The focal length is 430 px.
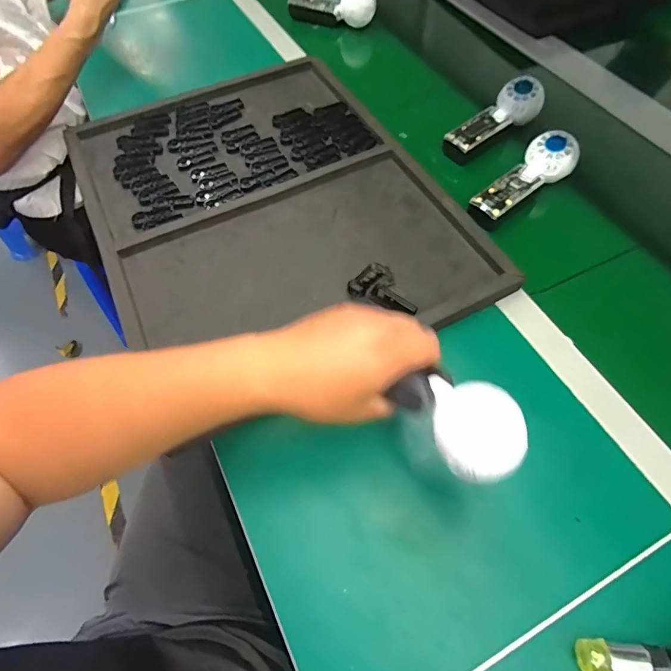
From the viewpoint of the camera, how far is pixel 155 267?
52.2 centimetres

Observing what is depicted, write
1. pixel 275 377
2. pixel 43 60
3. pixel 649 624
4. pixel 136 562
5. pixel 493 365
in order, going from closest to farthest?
pixel 275 377, pixel 649 624, pixel 493 365, pixel 136 562, pixel 43 60

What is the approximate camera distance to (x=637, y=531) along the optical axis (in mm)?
375

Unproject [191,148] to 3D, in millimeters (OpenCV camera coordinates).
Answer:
(-214, -278, 636)

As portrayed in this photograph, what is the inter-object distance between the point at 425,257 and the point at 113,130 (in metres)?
0.52

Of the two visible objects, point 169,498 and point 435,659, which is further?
point 169,498

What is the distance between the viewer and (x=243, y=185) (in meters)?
0.59

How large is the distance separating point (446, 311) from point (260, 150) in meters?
0.37

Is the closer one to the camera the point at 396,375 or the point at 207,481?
the point at 396,375

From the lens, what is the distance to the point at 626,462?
0.40m

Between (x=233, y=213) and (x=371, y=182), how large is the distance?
0.631 ft

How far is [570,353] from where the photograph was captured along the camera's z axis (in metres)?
0.47

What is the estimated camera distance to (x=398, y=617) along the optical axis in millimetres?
348

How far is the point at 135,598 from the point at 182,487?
0.432ft

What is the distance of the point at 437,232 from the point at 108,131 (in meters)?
0.52

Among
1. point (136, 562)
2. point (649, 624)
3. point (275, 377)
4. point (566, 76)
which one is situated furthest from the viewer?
point (566, 76)

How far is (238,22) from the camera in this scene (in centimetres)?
101.0

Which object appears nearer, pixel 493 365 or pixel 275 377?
pixel 275 377

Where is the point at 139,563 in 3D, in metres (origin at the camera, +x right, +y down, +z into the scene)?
(-0.242, 0.283, 0.530)

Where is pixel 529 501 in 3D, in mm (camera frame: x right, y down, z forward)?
(179, 153, 395)

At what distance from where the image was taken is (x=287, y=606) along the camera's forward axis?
1.167 feet

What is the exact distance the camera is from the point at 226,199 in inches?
22.78

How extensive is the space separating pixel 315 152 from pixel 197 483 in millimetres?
489
